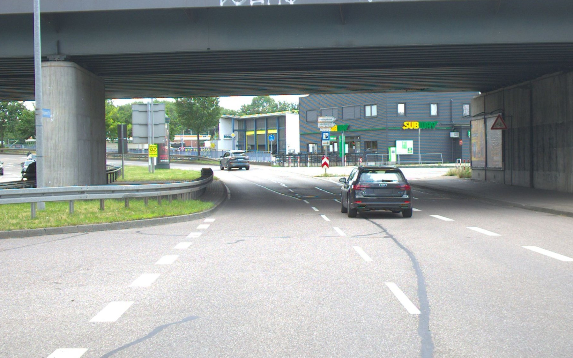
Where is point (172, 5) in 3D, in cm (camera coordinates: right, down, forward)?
(-365, -549, 3490)

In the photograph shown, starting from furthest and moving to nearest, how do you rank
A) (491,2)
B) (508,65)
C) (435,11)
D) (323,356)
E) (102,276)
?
(508,65)
(435,11)
(491,2)
(102,276)
(323,356)

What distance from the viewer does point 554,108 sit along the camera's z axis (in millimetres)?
46557

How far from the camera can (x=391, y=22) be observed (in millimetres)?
36270

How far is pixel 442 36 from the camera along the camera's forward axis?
3608cm

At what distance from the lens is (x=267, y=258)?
1794cm

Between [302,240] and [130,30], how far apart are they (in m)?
17.2

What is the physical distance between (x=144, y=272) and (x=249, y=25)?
22285 mm

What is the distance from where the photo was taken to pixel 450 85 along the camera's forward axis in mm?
55279

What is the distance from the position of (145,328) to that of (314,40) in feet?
88.9

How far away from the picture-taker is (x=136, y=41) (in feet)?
122

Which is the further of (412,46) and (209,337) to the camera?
(412,46)

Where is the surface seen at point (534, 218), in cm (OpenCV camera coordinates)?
(695, 109, 3063)

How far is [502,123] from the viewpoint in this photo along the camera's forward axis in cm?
5153

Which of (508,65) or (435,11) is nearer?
(435,11)

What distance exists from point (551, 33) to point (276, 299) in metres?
25.5

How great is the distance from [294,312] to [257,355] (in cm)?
263

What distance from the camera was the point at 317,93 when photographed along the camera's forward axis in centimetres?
6142

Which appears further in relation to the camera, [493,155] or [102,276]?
[493,155]

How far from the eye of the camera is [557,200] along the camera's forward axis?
38.4 metres

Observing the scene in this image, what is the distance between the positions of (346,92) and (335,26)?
78.2 feet

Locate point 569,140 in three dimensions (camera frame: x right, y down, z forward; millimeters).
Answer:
(11489, -1563, 44275)

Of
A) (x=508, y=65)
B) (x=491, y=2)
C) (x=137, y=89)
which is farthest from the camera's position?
(x=137, y=89)
